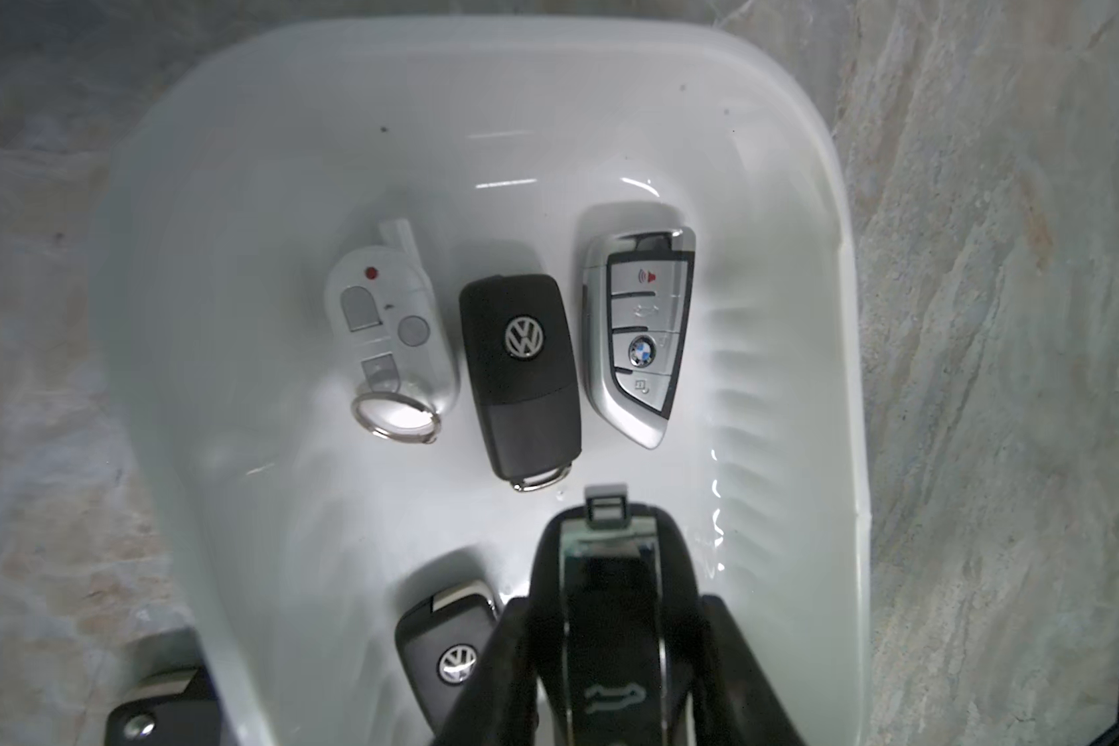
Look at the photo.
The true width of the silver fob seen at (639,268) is 4 centimetres.
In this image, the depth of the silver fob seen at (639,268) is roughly 16 centimetres.
